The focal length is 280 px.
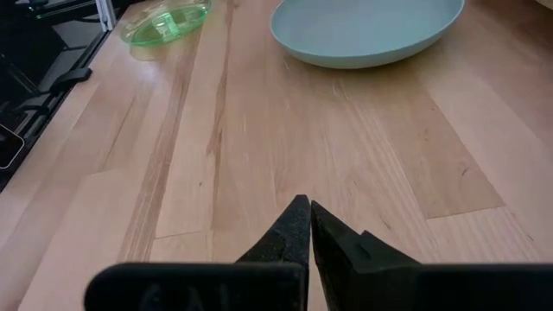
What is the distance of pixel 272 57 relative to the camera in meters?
0.327

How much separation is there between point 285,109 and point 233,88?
0.243ft

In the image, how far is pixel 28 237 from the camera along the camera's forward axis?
0.231 metres

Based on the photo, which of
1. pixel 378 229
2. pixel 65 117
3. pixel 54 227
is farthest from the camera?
pixel 65 117

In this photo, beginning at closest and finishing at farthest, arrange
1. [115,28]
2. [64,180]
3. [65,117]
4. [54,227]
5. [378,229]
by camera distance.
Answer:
[378,229], [54,227], [64,180], [65,117], [115,28]

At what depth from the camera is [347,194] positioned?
194 millimetres

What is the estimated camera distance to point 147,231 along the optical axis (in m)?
0.209

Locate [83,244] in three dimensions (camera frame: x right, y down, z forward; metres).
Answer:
(-0.150, 0.067, 0.215)

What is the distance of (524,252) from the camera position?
150 millimetres

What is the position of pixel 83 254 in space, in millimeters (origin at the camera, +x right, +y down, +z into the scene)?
(-146, 73, 209)

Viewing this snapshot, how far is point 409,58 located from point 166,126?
254 mm

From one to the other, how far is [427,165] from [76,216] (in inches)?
11.07

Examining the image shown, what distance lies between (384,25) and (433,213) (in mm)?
228

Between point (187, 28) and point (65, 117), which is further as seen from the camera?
point (187, 28)

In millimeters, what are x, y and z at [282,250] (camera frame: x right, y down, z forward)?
(1, 21, 64)

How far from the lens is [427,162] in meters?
0.197

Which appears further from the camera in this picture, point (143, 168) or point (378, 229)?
point (143, 168)

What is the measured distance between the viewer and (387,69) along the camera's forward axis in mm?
270

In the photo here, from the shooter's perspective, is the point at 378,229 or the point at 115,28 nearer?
the point at 378,229

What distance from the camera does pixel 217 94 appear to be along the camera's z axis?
0.304 meters

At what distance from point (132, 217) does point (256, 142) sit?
0.382ft

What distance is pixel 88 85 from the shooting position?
38.4 cm
